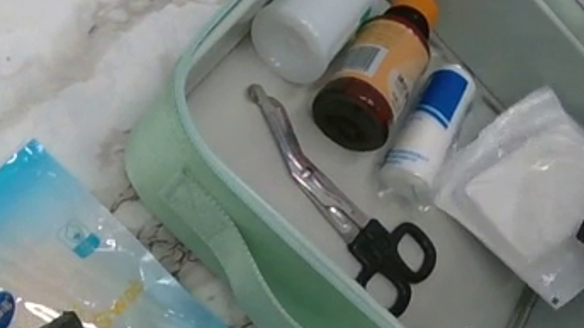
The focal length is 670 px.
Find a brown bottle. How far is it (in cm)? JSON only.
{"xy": [364, 96], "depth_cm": 33.9}
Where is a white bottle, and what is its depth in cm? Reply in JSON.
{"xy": [311, 19], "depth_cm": 33.4}
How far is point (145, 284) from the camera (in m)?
0.306
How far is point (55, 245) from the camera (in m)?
0.296
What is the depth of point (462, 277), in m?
0.404
